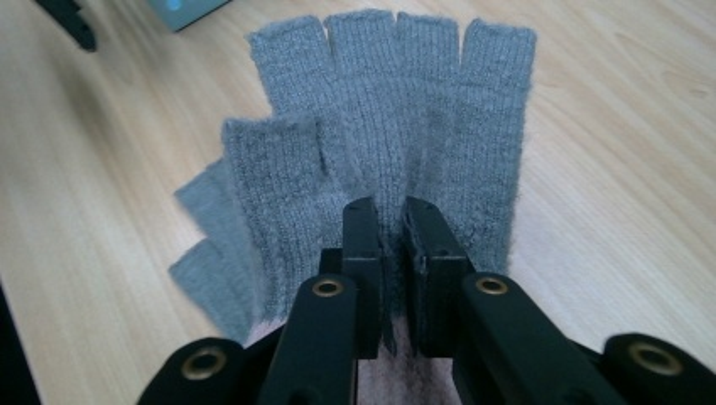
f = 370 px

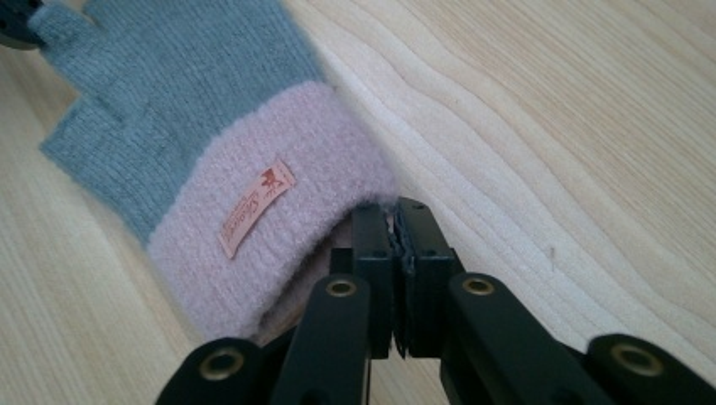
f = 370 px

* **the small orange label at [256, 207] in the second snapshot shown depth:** 0.121 m
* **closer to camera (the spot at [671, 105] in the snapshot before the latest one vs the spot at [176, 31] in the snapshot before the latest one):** The spot at [671, 105] in the snapshot before the latest one
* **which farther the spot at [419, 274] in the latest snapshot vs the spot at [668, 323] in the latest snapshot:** The spot at [668, 323] in the latest snapshot
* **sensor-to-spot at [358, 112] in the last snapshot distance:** 0.166 m
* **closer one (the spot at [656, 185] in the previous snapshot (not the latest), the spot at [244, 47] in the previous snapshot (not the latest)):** The spot at [656, 185] in the previous snapshot (not the latest)
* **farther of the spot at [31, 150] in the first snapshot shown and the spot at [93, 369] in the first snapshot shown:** The spot at [31, 150] in the first snapshot shown
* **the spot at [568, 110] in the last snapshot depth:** 0.164 m
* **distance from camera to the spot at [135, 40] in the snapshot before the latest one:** 0.279 m
